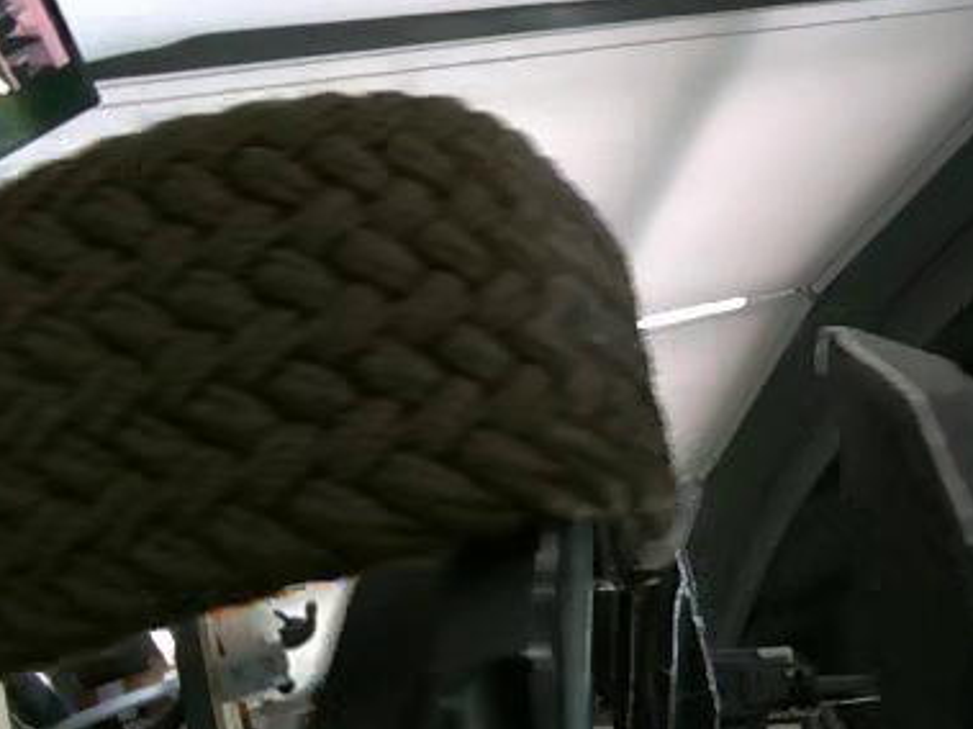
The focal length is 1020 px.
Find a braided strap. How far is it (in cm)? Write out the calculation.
Pixel: (198, 383)
Edge pixels: (136, 133), (246, 600)
Apparent size = sqrt((246 - 136)**2 + (600 - 133)**2) = 480 px
Real size ~ 3.5 cm
Depth = focal length * real size / apparent size = 1020 * 3.5 / 480 = 7.4 cm
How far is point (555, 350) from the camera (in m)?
0.070
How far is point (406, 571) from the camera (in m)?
0.064
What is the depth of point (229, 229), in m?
0.071
